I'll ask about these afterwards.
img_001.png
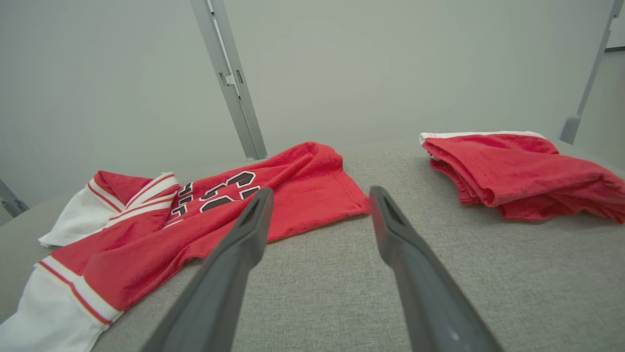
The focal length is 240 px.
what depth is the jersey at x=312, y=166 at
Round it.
~34 cm.

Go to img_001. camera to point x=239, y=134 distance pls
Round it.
~75 cm.

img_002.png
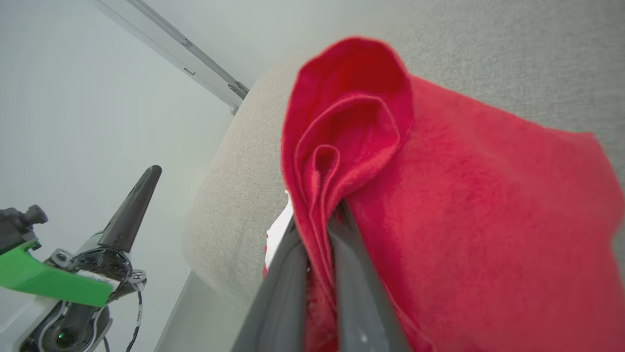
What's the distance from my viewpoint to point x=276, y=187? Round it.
~31 cm.

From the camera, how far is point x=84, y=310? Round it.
~20 cm.

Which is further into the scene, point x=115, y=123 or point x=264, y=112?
Point x=115, y=123.

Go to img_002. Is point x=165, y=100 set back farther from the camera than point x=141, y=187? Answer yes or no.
Yes.

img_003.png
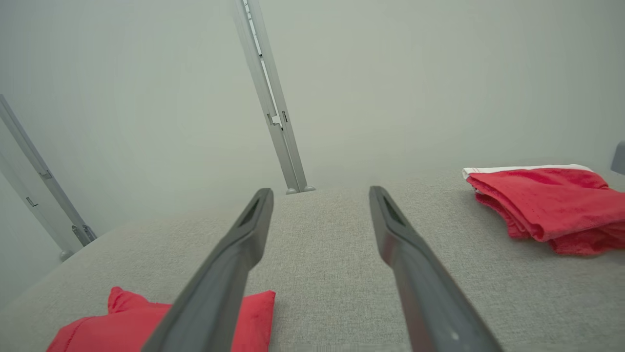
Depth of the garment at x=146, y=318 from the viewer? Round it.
~23 cm.

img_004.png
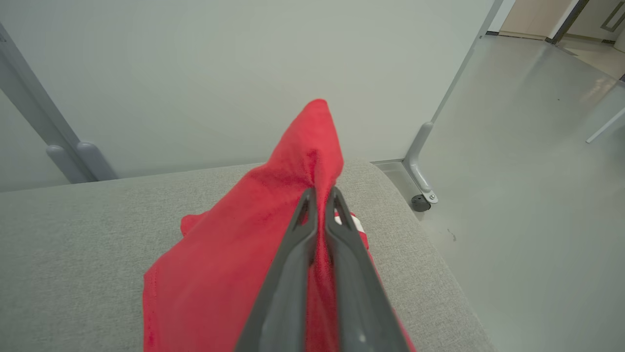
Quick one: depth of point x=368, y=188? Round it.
~39 cm.

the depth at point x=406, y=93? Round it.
~67 cm.

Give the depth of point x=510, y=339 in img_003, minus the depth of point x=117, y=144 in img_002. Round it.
-59 cm.

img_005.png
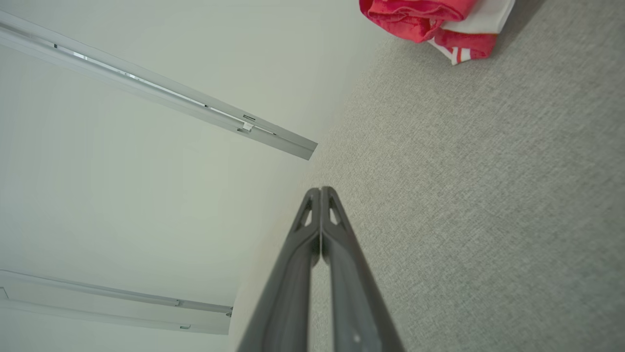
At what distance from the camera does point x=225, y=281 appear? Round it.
~116 cm.

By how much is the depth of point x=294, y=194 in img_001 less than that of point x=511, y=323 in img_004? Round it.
23 cm.

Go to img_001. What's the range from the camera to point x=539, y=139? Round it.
~30 cm.

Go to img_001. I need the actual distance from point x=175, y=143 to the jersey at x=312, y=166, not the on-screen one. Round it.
~62 cm.

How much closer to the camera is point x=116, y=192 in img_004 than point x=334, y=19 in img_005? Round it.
27 cm.

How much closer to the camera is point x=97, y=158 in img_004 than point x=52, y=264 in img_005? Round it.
38 cm.

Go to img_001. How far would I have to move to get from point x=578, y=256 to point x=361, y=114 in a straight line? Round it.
~58 cm.

